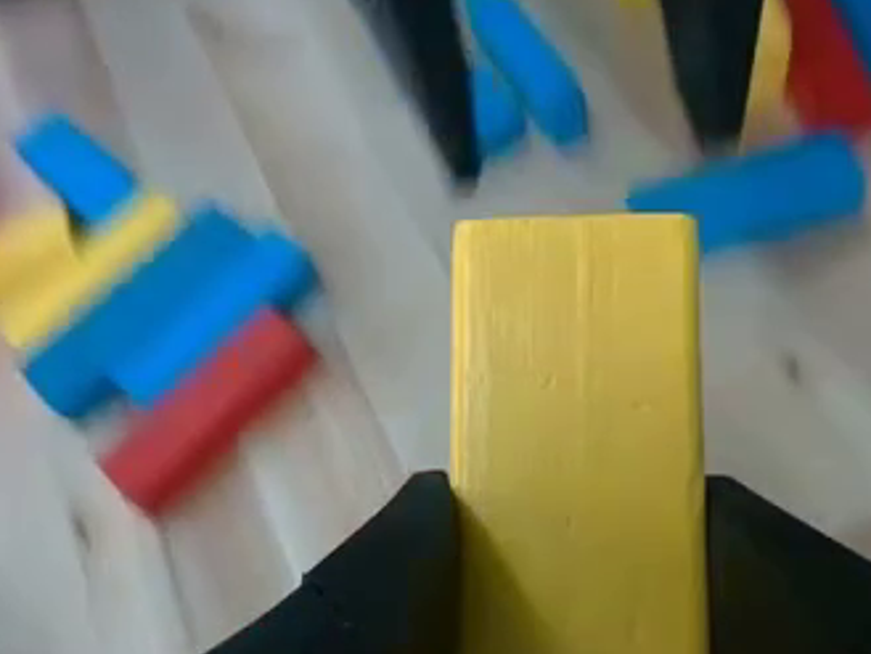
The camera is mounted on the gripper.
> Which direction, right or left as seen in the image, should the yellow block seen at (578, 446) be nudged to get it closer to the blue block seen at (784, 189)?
right
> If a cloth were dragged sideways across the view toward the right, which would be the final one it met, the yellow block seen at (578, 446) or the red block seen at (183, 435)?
the yellow block
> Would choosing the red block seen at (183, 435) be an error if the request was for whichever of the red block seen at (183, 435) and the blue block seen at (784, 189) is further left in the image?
no
